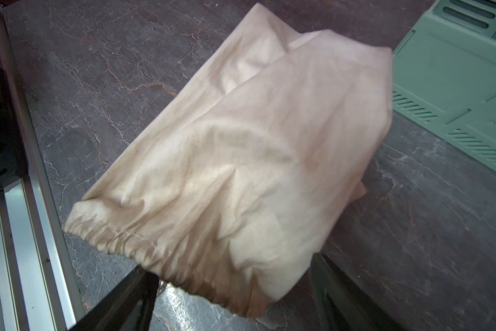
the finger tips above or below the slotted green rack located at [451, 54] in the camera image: below
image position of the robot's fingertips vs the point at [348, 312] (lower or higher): higher
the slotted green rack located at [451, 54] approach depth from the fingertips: 120mm
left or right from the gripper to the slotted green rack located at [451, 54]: right
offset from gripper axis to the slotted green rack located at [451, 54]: right by 185mm; up by 90mm
